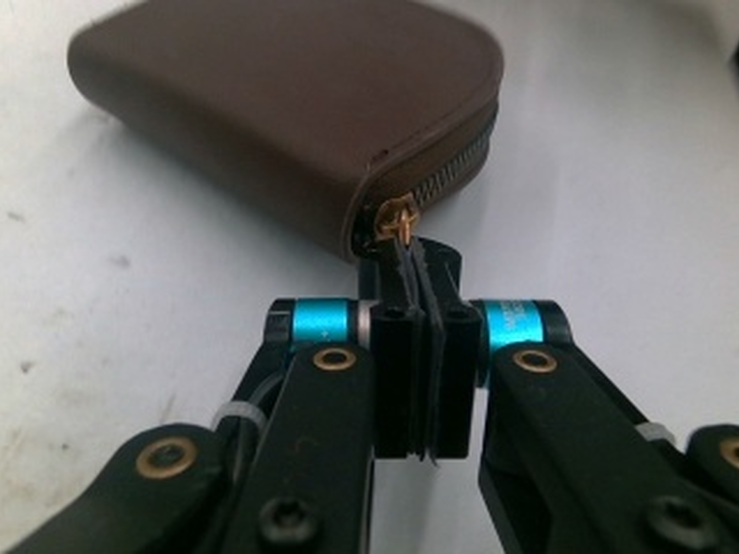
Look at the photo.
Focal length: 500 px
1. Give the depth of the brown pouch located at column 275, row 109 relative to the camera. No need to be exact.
~13 centimetres.
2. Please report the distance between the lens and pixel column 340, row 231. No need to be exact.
~12 centimetres.
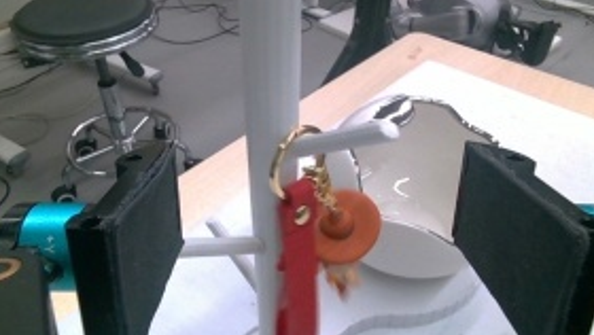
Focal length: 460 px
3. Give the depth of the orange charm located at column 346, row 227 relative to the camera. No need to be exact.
~20 centimetres.
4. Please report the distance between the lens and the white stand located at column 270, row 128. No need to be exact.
~17 centimetres.
